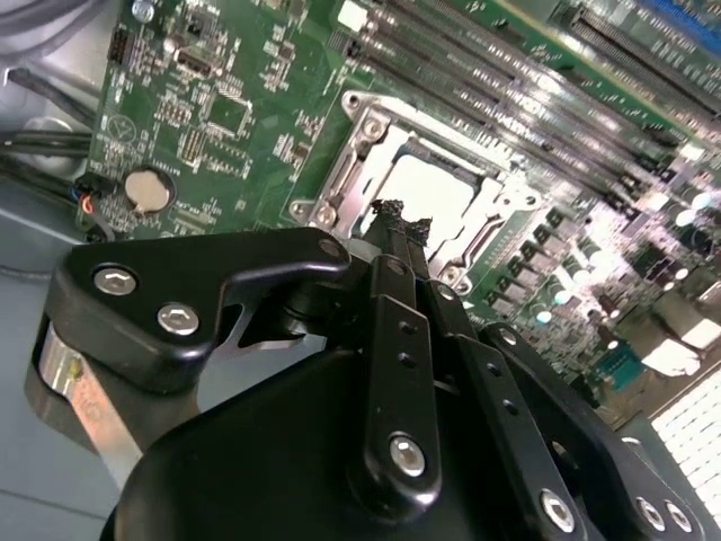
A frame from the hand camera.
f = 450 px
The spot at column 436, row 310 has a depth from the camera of 11.3 cm.
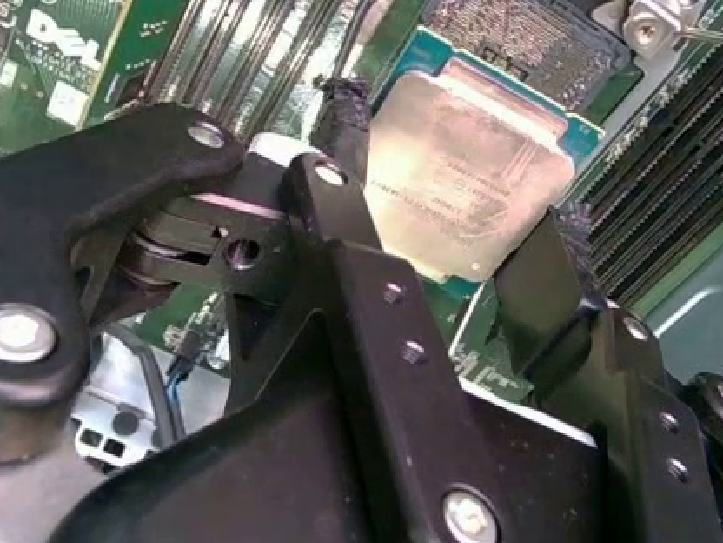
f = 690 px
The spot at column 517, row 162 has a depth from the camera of 13.9 cm.
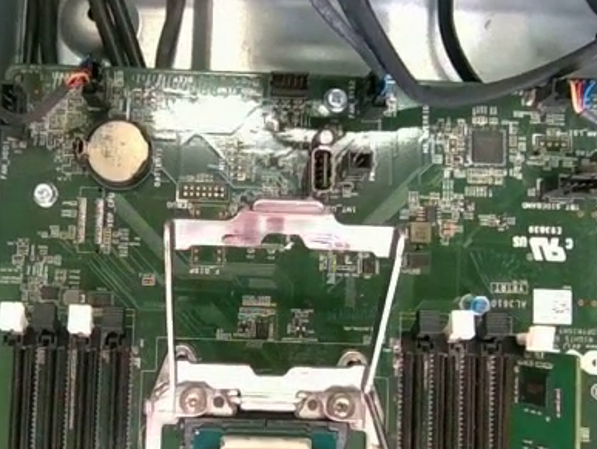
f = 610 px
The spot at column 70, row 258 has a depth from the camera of 19.2 cm.
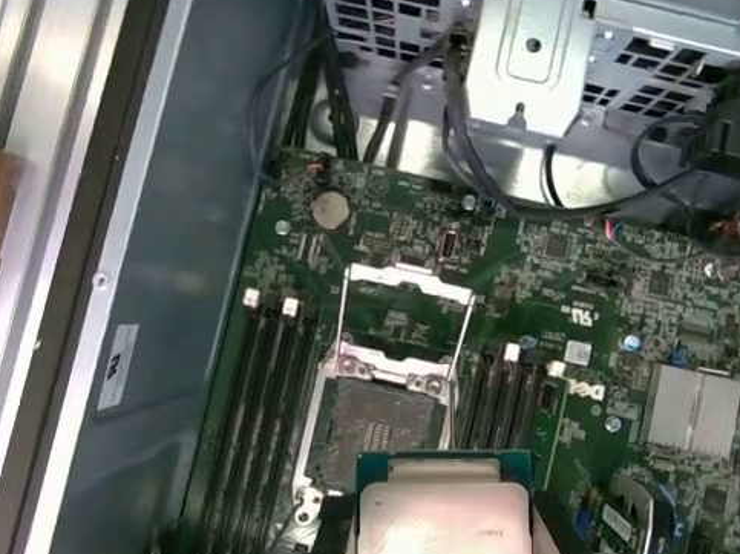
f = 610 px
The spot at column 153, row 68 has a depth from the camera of 18.3 cm.
